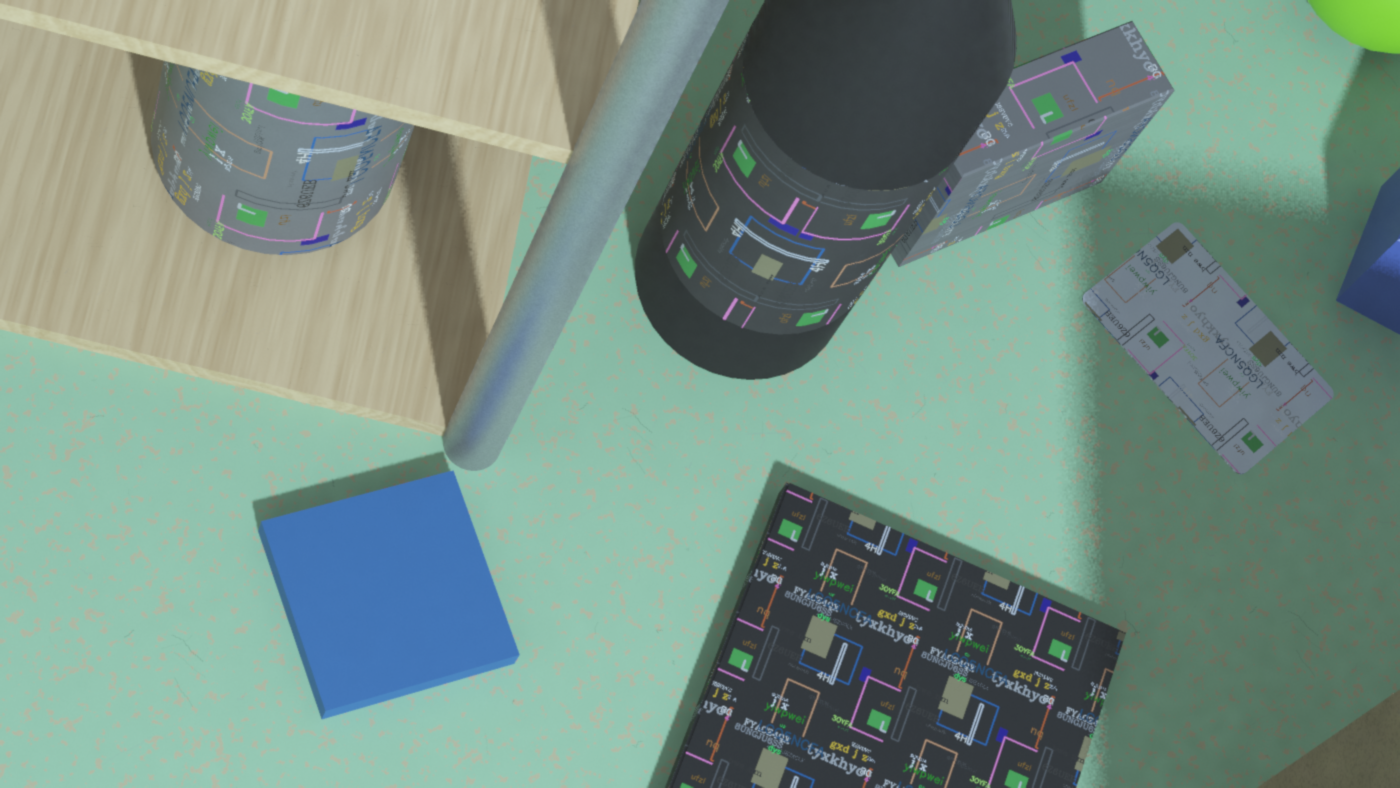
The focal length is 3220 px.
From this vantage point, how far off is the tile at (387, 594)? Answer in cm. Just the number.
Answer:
104.2
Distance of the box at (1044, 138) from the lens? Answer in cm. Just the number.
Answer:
109.3
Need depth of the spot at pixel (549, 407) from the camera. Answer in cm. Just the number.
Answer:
109.2
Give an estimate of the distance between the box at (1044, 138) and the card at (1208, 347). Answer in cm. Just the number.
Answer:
11.9
